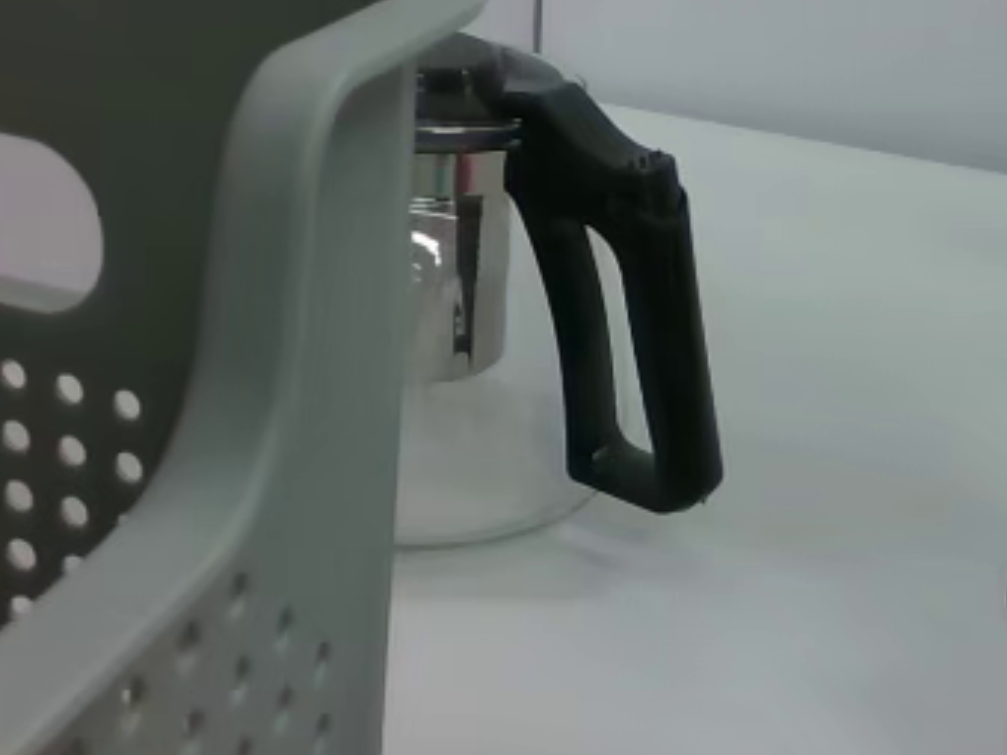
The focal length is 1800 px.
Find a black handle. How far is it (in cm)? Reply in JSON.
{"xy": [579, 179], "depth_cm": 42.2}
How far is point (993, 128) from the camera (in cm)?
82.4
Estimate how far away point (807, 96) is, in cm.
83.8
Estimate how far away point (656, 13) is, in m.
0.838
